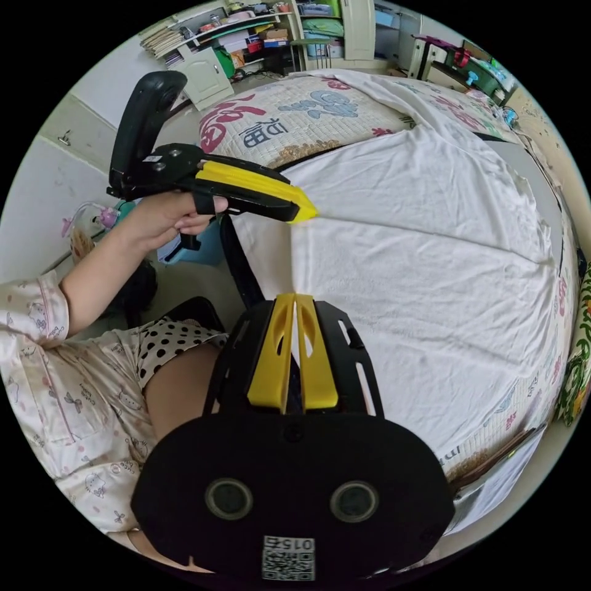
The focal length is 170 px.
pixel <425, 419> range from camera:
23 cm
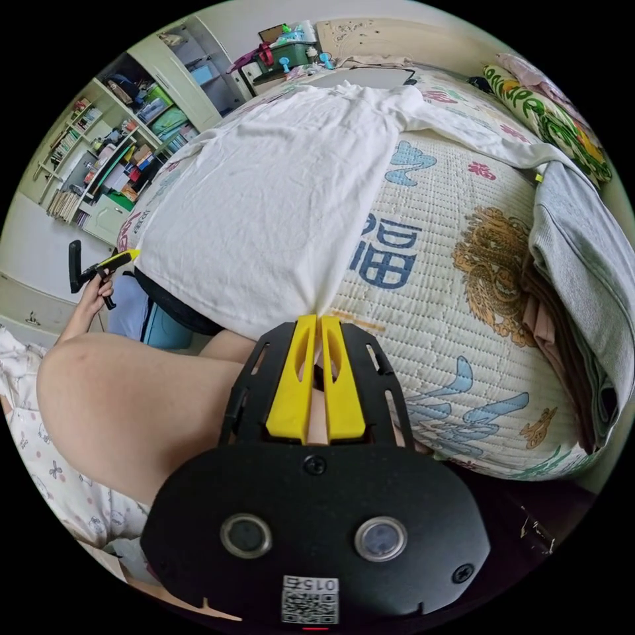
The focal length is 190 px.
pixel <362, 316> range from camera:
21 cm
